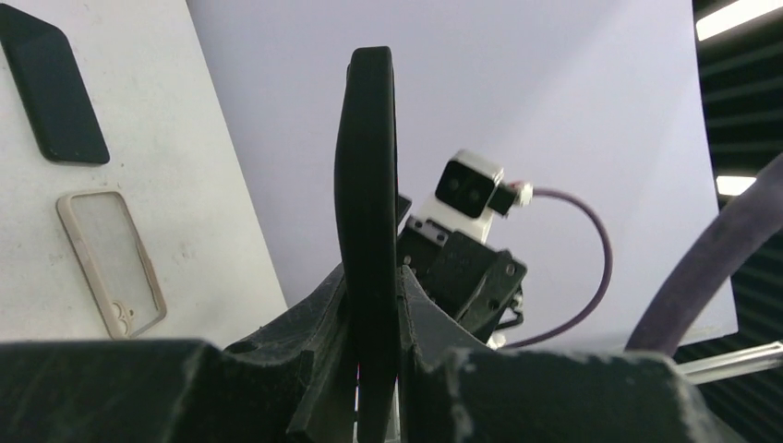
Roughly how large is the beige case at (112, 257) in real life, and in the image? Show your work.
Physical span: about 15.2 cm
Edge pixels: (85, 191), (143, 330)
Span in pixels = sqrt((143 - 85)^2 + (330 - 191)^2) = 151 px
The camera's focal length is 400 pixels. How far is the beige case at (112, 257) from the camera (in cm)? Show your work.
Distance = focal length * physical span / span in pixels = 400 * 15.2 / 151 = 40.3 cm
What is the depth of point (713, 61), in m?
1.967
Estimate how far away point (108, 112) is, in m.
0.453
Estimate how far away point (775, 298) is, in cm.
226.4
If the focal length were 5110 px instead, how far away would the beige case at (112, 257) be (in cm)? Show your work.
Distance = focal length * physical span / span in pixels = 5110 * 15.2 / 151 = 514.4 cm
